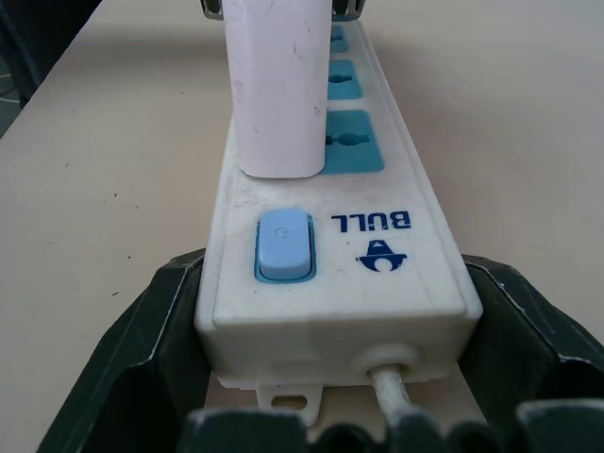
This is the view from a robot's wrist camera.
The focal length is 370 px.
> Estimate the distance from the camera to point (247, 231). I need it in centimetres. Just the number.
8.3
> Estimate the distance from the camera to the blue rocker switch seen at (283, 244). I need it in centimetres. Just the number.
7.6
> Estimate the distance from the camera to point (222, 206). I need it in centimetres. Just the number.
9.0
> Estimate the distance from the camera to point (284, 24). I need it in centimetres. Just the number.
7.2
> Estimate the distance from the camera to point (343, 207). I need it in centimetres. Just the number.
8.7
